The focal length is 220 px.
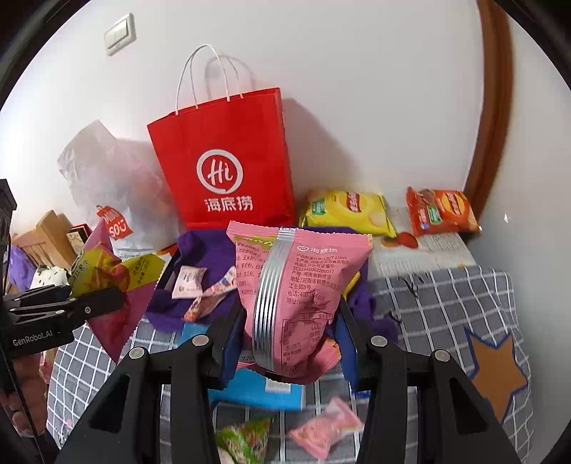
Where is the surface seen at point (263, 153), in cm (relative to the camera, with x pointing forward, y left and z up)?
(31.5, 3.9, 13.5)

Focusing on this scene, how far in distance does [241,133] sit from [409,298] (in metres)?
0.36

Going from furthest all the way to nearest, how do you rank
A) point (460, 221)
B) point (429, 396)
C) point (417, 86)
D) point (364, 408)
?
point (460, 221) → point (417, 86) → point (364, 408) → point (429, 396)

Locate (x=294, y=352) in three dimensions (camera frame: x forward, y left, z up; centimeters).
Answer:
(9.2, -0.2, -5.0)

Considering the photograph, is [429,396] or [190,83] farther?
[190,83]

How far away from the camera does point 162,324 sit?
27.4cm

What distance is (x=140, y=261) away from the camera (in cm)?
15.2

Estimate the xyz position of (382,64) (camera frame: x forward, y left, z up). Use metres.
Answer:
(0.279, -0.170, 0.326)

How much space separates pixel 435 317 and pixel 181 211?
1.625ft

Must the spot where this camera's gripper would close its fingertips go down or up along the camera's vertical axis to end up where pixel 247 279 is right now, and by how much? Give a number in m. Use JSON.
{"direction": "up", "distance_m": 0.019}

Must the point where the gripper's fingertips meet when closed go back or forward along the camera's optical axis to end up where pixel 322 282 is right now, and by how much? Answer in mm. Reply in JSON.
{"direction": "back", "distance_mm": 34}

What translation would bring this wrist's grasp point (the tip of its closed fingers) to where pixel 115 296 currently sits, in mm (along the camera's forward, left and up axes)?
(0, 137, -6)

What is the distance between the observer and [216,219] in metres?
0.41

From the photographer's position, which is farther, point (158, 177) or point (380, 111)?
point (158, 177)

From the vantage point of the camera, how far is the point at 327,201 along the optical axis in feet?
1.41

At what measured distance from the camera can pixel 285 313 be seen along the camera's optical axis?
3.50 inches

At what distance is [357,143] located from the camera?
40.2 cm

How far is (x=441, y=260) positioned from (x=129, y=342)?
58.9 cm

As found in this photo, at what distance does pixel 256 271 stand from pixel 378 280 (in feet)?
0.92

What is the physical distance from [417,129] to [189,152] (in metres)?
0.44

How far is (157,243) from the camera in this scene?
1.407 ft

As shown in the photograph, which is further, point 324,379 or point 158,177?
point 158,177

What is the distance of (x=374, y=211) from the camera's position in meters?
0.42

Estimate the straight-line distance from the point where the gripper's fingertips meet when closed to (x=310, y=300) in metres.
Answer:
0.04

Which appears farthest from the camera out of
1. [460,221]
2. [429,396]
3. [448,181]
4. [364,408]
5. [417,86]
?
[448,181]

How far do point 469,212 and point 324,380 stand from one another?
1.540ft

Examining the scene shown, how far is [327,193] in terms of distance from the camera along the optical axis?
44.9 centimetres
